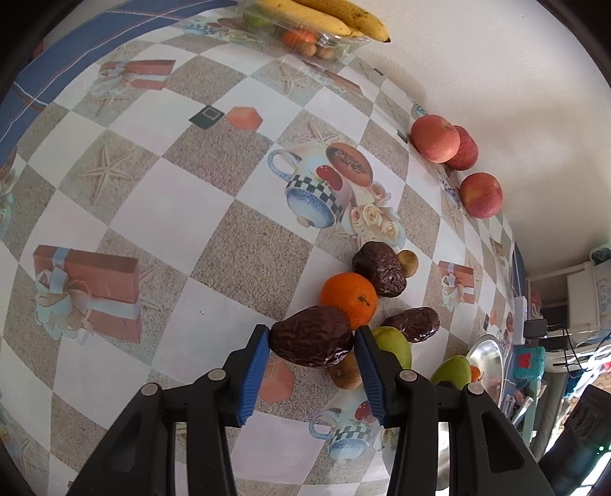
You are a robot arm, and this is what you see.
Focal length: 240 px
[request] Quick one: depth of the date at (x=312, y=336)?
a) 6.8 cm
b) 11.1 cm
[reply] b)
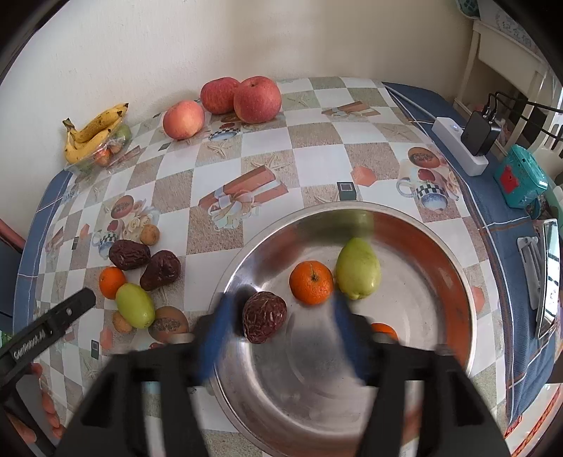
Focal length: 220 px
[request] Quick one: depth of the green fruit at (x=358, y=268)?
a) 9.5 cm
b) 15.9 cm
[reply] b)
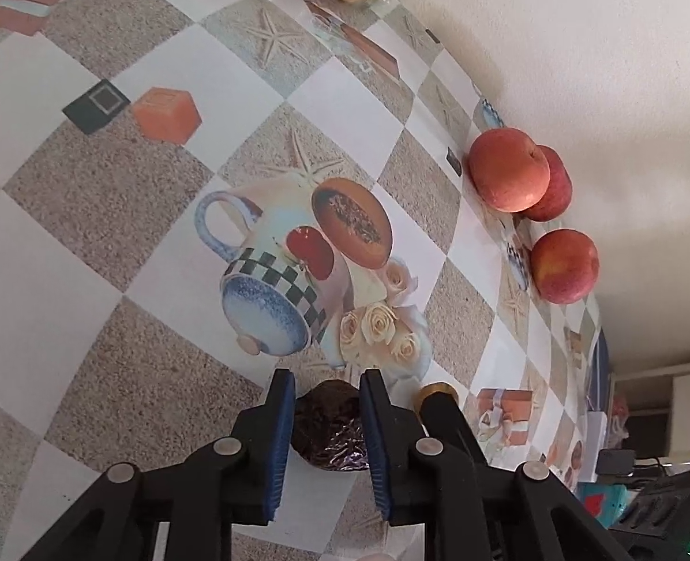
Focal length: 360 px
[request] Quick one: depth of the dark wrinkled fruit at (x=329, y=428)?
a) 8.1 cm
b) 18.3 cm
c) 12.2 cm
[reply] c)
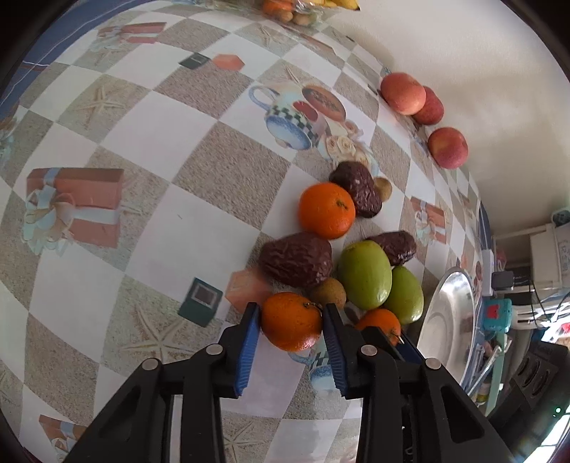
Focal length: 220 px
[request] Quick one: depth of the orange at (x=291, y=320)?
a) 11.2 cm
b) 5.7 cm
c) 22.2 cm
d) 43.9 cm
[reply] a)
